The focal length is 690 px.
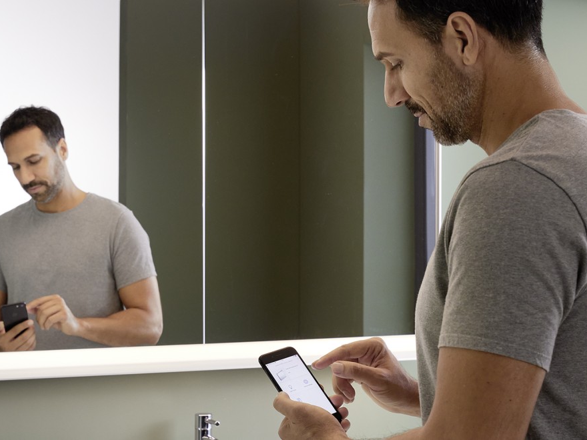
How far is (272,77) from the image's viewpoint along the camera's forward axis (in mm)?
1313

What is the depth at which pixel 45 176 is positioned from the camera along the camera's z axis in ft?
3.79

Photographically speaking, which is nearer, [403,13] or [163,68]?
[403,13]

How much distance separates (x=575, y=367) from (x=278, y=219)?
2.56 ft

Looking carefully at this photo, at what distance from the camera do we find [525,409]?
543mm

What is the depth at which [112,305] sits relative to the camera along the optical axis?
119 cm

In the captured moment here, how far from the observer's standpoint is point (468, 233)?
1.85 ft

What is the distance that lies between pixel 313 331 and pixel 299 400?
12.5 inches

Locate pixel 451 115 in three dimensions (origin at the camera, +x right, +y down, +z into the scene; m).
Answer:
(0.17, -0.11, 0.74)

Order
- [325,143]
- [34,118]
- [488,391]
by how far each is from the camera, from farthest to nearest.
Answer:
[325,143] → [34,118] → [488,391]

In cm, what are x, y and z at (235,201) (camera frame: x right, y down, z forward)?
(-11, -3, 129)

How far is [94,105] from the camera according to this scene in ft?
3.87

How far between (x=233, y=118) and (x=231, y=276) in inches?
11.7

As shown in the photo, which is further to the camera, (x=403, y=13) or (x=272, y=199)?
(x=272, y=199)

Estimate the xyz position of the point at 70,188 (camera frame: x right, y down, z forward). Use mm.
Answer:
(-387, -55, 1172)

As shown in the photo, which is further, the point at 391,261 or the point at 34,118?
the point at 391,261

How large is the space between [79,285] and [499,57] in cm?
79

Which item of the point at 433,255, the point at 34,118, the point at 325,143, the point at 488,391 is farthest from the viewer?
the point at 325,143

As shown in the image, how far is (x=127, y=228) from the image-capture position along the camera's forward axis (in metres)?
1.21

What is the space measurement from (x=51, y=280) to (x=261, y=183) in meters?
0.42

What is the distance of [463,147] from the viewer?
60.9 inches

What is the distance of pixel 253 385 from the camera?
133 centimetres

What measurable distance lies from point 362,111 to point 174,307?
0.55 meters
